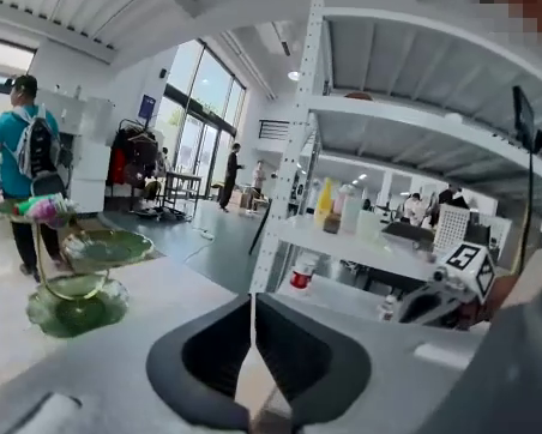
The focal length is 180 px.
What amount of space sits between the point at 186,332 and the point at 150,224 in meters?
2.760

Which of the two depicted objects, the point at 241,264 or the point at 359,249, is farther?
the point at 241,264

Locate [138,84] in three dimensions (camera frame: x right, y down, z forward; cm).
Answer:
(-234.9, -237.8, 227.4)

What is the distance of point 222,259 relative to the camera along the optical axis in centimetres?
191.7

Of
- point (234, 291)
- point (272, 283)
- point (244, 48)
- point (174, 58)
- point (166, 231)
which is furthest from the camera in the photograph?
point (244, 48)

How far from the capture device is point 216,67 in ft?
13.756

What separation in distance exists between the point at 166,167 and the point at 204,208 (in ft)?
4.375

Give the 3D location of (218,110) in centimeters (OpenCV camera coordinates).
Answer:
(-158.2, -329.6, 493.2)

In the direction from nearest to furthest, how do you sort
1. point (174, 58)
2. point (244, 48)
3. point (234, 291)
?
1. point (234, 291)
2. point (174, 58)
3. point (244, 48)

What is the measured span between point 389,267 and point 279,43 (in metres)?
5.805

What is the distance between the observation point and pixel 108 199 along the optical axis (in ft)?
7.743

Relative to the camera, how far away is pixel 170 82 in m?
3.082

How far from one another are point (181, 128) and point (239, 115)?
269.6cm

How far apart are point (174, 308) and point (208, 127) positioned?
17.836 ft

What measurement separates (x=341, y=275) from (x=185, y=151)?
4.473 metres

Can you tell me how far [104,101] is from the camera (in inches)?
67.97

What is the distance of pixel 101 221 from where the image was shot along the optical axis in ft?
6.435

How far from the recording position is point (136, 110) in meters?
2.425

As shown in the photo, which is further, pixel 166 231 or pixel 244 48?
pixel 244 48

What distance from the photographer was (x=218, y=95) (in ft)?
15.413

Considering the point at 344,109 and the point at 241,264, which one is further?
the point at 241,264

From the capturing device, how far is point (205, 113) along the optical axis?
174.51 inches

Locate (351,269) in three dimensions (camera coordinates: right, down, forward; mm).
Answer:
(1139, 738, 2430)
